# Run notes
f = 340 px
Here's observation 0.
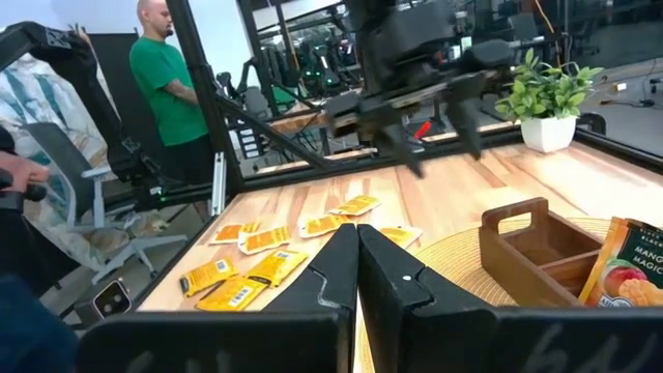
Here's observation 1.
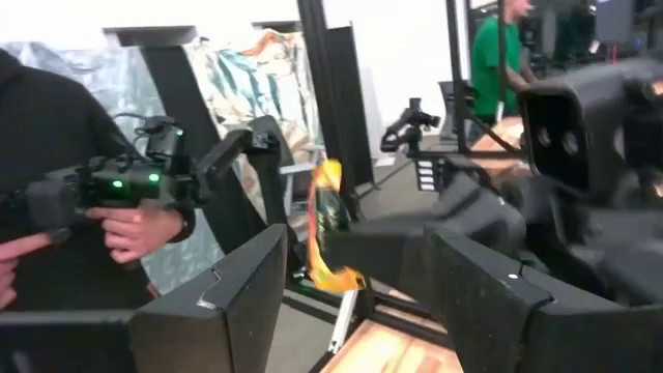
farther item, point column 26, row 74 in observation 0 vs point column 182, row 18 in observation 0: point column 26, row 74 in observation 0
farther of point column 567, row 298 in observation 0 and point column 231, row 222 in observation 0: point column 231, row 222 in observation 0
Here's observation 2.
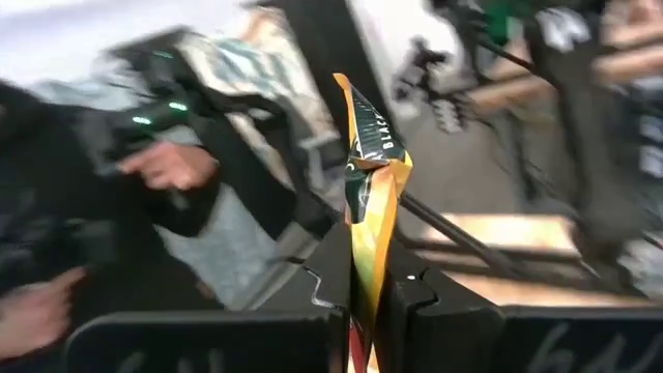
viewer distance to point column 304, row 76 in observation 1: 122.7 inches
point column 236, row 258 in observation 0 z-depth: 19.9 inches
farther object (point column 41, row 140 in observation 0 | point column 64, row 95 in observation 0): point column 64, row 95 in observation 0
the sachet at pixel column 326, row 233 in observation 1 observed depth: 6.0 inches
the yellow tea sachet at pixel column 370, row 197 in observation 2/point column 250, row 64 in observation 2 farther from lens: point column 250, row 64 in observation 2
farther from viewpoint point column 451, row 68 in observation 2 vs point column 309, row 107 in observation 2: point column 309, row 107 in observation 2
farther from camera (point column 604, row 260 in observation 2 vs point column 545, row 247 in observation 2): point column 545, row 247 in observation 2
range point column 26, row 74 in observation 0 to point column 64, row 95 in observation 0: 9.8 inches
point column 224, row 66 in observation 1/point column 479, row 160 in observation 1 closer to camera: point column 479, row 160 in observation 1
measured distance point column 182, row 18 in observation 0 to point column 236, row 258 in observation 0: 19.9 inches
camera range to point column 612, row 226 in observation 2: 17.4 inches
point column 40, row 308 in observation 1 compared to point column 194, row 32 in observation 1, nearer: point column 40, row 308 in observation 1
